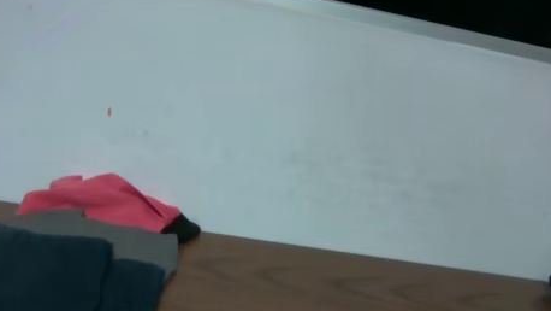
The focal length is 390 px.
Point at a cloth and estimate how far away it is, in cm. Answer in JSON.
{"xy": [143, 246], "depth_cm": 50.9}
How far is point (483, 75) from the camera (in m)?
0.57
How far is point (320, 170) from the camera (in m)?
0.61
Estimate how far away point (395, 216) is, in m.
0.65
